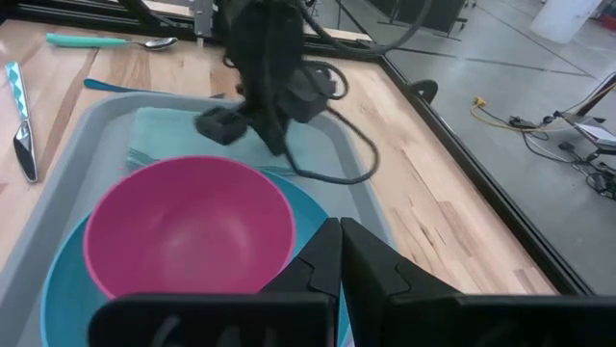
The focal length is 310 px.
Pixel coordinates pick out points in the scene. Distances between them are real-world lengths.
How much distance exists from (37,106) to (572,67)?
535.1cm

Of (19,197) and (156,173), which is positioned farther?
(19,197)

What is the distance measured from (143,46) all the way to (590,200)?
9.800 feet

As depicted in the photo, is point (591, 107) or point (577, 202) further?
point (591, 107)

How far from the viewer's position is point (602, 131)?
285.8cm

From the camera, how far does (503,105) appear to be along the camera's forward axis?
307.0 centimetres

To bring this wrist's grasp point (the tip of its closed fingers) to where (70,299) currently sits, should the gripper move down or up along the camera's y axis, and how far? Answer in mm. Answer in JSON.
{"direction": "down", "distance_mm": 77}

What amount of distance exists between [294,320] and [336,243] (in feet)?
0.157

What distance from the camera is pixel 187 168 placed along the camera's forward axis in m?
0.280

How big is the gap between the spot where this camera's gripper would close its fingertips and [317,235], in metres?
0.021

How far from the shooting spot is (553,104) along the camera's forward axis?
334.9cm

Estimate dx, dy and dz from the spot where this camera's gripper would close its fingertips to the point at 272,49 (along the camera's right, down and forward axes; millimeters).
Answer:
(-40, -120, 145)

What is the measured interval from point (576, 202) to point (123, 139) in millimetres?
2839

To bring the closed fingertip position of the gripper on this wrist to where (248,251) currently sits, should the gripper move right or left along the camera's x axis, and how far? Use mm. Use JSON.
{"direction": "left", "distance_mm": 65}

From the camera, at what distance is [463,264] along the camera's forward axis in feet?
1.276

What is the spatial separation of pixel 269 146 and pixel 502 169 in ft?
7.933

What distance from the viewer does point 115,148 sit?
0.381m

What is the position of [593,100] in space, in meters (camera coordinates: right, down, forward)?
(2.641, -0.690, 2.878)

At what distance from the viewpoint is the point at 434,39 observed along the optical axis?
3947 mm

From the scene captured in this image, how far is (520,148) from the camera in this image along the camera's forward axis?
258.5 centimetres

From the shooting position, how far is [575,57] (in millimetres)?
4041

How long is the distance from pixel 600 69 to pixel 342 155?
5095mm

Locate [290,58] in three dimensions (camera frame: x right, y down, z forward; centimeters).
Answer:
(-1.6, -10.0, 26.9)

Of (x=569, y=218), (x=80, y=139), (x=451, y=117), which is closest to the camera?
(x=80, y=139)

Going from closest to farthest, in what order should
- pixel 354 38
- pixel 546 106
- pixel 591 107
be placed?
pixel 354 38 → pixel 591 107 → pixel 546 106

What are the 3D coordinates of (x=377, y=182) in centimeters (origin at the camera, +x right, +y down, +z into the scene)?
(10.1, 1.1, 45.8)

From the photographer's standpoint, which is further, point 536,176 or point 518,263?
point 536,176
